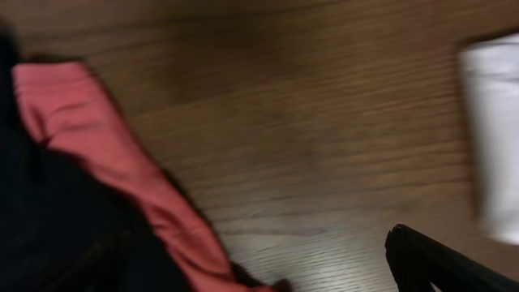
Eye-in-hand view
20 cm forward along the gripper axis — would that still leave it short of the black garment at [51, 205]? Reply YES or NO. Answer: NO
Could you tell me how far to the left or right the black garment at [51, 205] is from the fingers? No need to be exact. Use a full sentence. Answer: To line the gripper up with the black garment at [51, 205], it needs to move 18 cm left.
